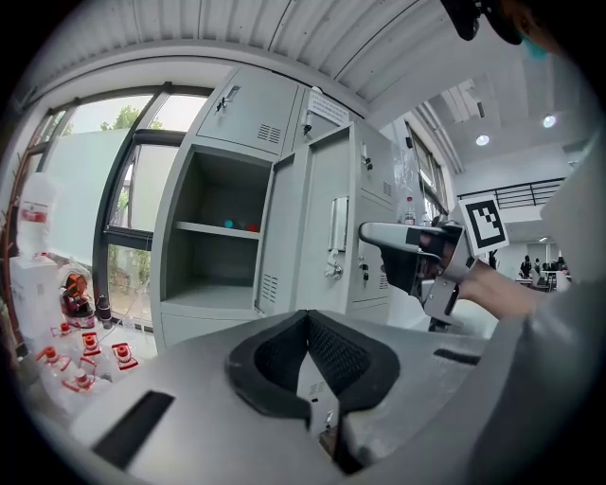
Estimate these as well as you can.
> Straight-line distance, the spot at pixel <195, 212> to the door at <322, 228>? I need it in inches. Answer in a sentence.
As the crow flies, the spot at pixel <195, 212> to the door at <322, 228> is 21.6 in.
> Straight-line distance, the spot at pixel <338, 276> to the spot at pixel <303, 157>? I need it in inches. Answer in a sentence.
As the crow flies, the spot at pixel <338, 276> to the spot at pixel <303, 157> is 10.5 in.
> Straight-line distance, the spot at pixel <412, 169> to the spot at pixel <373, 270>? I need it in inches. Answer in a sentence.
As the crow flies, the spot at pixel <412, 169> to the spot at pixel <373, 270> is 36.7 in.
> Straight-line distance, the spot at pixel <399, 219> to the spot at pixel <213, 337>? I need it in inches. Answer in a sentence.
As the crow flies, the spot at pixel <399, 219> to the spot at pixel <213, 337> is 34.7 in.
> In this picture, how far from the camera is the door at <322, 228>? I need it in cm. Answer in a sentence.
The distance from the camera to the door at <322, 228> is 24.5 cm.
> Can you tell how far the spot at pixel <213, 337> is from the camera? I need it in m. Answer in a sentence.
Seen from the camera, the spot at pixel <213, 337> lies at a depth of 0.061 m.
